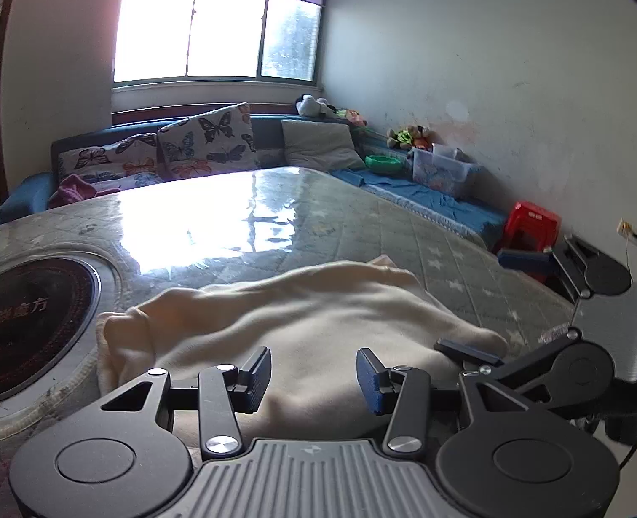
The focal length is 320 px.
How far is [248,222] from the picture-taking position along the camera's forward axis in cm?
42.4

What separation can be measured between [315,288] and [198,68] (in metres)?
2.868

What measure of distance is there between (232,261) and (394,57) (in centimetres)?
264.8

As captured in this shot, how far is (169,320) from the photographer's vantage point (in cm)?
20.4

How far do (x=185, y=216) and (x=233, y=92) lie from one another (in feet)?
8.430

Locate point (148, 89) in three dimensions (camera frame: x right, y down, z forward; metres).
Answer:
(-1.365, -1.413, 2.006)

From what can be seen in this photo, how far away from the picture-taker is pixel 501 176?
5.945ft

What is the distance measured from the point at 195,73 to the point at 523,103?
2.603 m

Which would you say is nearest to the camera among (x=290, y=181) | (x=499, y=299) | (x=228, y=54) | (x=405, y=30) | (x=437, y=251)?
(x=499, y=299)

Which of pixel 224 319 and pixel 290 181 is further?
pixel 290 181

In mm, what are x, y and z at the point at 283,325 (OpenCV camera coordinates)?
(-25, 48, 223)

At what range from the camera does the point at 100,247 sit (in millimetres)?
325

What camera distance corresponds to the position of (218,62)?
2357 millimetres

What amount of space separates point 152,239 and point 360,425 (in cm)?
33.2

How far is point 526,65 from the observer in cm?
141.4

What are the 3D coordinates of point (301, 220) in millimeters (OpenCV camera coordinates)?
(-24, -55, 449)

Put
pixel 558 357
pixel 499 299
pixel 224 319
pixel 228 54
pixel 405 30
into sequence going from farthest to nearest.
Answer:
pixel 228 54 → pixel 405 30 → pixel 499 299 → pixel 224 319 → pixel 558 357

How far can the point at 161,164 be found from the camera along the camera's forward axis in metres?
1.606

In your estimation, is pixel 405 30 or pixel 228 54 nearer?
pixel 405 30

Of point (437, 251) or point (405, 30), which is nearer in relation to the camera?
point (437, 251)

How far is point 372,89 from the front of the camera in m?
2.494

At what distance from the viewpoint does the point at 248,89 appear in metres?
2.543

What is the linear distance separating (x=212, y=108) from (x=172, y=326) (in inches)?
98.74
